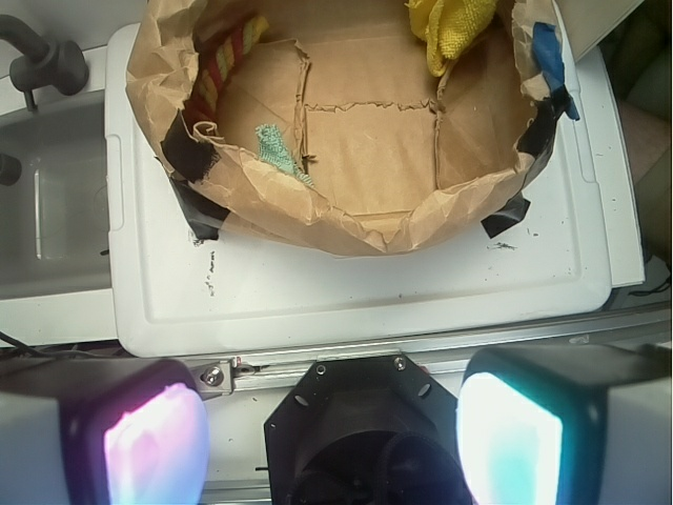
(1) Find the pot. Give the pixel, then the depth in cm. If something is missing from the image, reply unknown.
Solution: unknown
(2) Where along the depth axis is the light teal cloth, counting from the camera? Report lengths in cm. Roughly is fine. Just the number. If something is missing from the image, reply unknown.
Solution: 22
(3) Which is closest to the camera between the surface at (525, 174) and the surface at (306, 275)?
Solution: surface at (525, 174)
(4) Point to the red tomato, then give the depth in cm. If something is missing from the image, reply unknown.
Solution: unknown
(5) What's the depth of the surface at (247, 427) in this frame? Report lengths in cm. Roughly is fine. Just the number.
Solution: 28
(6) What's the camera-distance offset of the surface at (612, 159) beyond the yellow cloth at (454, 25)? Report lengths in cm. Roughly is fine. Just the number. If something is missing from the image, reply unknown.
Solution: 5
